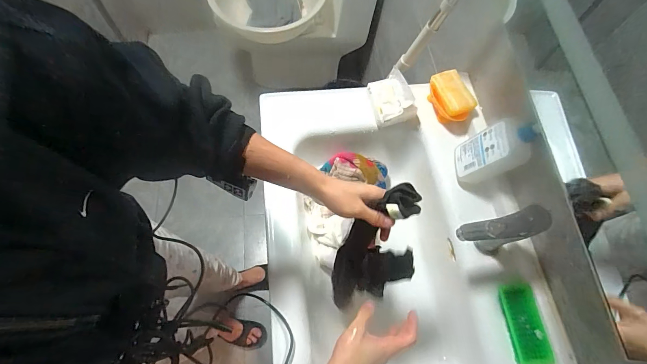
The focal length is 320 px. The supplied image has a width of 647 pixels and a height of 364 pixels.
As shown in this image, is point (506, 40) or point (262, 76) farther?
point (262, 76)

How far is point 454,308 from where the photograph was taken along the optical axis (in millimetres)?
654

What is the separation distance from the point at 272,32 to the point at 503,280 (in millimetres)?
1124

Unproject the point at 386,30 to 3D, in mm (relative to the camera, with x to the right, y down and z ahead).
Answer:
(257, -616, 1289)

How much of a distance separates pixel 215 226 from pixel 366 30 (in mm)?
1078

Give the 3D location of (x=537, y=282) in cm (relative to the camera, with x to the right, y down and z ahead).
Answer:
(38.2, 17.9, 56.6)

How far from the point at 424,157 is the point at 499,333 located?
38.1cm

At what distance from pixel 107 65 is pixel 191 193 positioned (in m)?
1.270

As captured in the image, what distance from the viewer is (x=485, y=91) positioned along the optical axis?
0.748 metres

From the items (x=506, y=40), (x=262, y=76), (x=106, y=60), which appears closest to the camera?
(x=106, y=60)

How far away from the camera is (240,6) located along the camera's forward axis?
1.347m

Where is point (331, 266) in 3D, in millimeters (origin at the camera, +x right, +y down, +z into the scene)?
(17, 178, 672)

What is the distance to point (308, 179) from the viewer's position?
1.426 feet

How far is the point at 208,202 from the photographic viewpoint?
1.455 m

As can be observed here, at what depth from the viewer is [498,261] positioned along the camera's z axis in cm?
61.1

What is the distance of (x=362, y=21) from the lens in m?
1.340

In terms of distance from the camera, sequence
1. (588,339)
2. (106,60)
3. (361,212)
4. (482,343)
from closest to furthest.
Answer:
(106,60) → (361,212) → (588,339) → (482,343)

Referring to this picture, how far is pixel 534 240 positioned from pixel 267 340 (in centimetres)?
100.8

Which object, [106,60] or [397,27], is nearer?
[106,60]

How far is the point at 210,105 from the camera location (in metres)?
0.392

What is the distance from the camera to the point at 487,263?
2.027ft

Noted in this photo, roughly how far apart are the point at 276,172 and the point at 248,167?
0.037 metres

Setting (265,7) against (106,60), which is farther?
(265,7)
